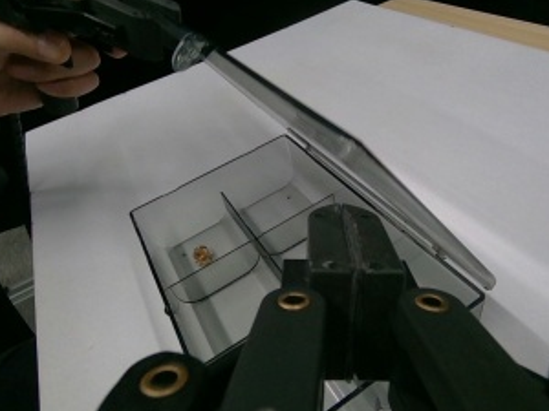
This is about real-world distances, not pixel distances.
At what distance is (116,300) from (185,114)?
0.25 m

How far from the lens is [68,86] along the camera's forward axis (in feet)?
0.96

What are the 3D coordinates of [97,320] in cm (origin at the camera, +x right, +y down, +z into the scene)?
(-11.5, 7.6, 26.8)

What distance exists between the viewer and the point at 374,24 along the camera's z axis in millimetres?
529

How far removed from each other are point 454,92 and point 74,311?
14.36 inches

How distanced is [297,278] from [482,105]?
0.33 m

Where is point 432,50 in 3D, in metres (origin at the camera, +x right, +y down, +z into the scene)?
(0.178, -0.175, 0.434)

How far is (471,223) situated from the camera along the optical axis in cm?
24.9

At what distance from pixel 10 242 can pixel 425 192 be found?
5.073 feet

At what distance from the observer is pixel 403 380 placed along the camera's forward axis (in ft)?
0.22

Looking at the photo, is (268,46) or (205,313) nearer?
(205,313)

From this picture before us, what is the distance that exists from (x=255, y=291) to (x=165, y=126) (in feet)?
0.87

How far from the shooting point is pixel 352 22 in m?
0.55

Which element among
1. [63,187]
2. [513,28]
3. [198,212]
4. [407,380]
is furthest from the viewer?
[513,28]

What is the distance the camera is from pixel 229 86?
486 mm

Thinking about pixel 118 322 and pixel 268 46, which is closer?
pixel 118 322

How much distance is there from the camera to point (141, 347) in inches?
9.57

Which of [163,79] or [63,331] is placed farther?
[163,79]

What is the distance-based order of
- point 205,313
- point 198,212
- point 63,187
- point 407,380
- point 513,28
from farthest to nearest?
point 513,28 > point 63,187 > point 198,212 > point 205,313 > point 407,380

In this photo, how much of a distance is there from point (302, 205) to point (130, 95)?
1.142 ft

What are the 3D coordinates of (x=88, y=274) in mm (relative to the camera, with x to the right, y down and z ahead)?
(-137, 51, 302)

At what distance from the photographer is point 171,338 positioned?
243 millimetres

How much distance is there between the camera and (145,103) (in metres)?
0.51
